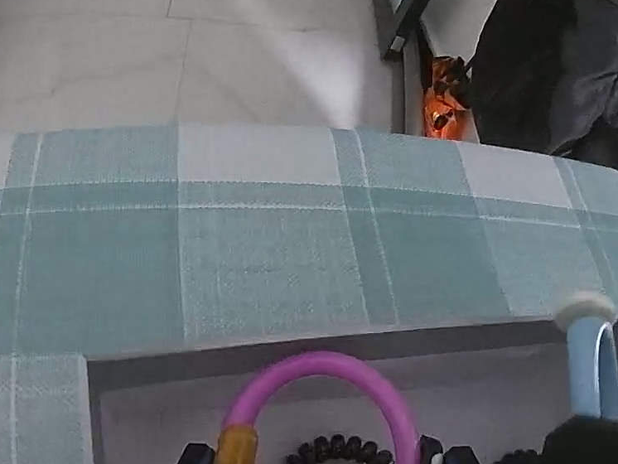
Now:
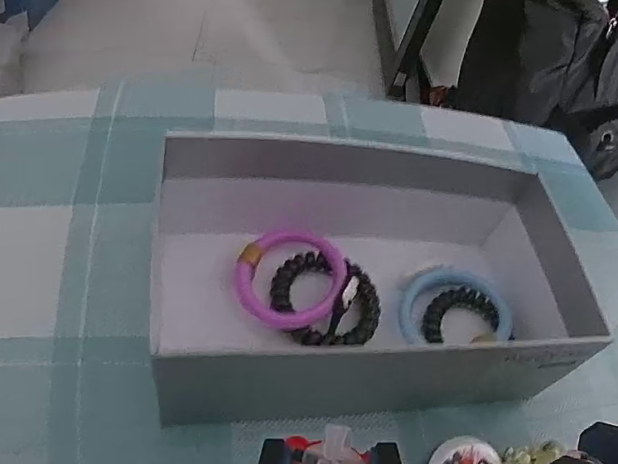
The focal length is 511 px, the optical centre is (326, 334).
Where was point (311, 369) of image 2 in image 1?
out of view
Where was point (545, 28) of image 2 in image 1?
[597, 25]
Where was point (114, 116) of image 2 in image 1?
[32, 187]
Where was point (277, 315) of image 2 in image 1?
out of view
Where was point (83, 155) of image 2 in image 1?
out of view
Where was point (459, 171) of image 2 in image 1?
[547, 328]
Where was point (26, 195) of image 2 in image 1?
out of view
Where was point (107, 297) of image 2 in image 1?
out of view
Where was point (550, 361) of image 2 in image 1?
out of view
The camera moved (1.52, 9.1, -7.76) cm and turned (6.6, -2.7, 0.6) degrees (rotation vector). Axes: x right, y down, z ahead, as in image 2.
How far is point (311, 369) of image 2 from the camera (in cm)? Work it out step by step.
Match in image 1: out of view, so can't triangulate
Depth by eye ≈ 16.0 cm
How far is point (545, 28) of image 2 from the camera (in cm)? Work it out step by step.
Match in image 1: (597, 25)
Lens distortion: too large to triangulate
Depth by eye ≈ 41.3 cm
